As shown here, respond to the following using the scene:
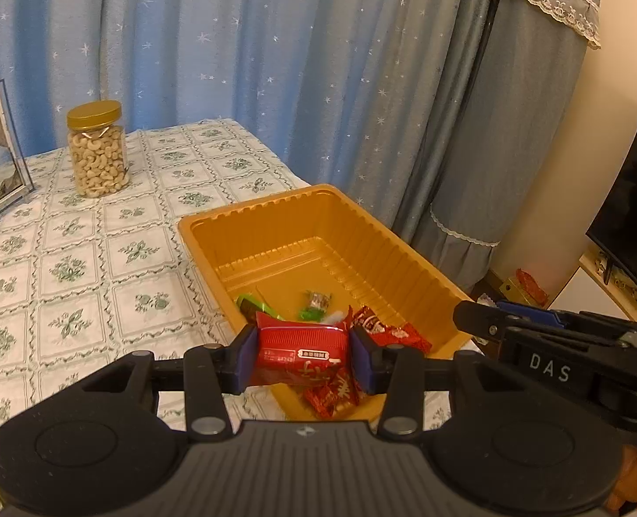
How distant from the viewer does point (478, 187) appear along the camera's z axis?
1110mm

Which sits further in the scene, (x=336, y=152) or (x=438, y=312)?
(x=336, y=152)

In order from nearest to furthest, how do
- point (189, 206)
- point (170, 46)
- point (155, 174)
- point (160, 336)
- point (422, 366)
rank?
point (422, 366)
point (160, 336)
point (189, 206)
point (155, 174)
point (170, 46)

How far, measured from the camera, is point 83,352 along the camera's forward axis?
250 mm

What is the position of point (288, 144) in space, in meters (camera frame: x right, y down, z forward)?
(-0.095, -0.367, 1.010)

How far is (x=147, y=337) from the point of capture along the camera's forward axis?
0.283 metres

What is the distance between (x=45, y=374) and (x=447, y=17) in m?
1.357

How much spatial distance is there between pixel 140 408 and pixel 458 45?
133.3 centimetres

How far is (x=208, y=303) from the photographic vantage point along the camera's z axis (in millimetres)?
332

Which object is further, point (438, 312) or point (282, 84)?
point (282, 84)

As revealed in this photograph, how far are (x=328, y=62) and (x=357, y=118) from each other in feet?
1.008

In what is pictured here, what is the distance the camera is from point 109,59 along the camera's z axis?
0.509 metres

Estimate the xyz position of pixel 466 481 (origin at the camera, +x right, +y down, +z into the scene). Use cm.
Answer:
(2.6, 3.8, 4.3)

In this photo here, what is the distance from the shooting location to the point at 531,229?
131.6 cm

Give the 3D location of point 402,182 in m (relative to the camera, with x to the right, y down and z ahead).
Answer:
(0.349, -0.316, 1.310)

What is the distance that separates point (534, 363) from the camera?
0.108m

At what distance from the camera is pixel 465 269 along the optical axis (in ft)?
4.430

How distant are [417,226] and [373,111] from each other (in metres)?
0.574

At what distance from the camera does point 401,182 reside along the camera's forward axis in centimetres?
131.1

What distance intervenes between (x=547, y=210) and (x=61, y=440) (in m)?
1.632

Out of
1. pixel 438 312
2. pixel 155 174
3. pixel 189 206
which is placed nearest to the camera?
pixel 438 312

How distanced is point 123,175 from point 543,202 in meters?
1.558
